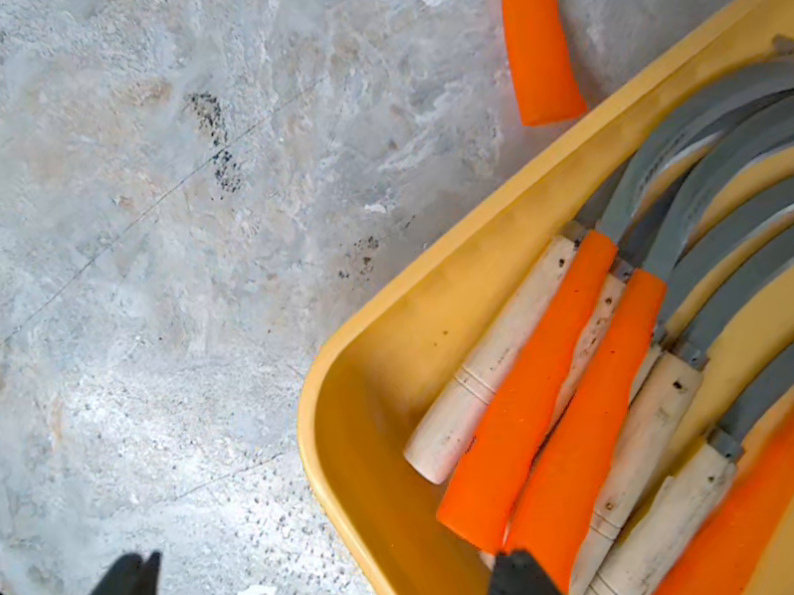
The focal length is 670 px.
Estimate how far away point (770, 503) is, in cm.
31.4
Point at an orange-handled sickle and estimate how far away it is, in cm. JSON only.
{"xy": [567, 477], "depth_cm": 29.7}
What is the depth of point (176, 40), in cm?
38.0
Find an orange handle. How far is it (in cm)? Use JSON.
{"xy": [482, 494], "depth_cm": 30.3}
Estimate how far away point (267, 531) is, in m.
0.365
